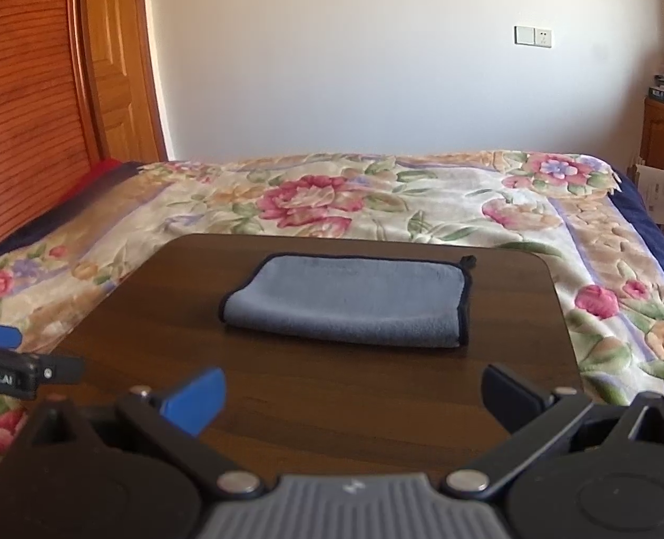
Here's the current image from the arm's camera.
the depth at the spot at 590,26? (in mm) 1151 mm
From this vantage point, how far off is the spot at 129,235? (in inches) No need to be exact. 30 in
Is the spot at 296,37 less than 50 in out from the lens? no
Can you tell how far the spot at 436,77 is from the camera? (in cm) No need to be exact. 150 cm
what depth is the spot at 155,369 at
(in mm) 405 mm
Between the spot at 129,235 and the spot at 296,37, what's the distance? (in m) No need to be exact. 1.30 m
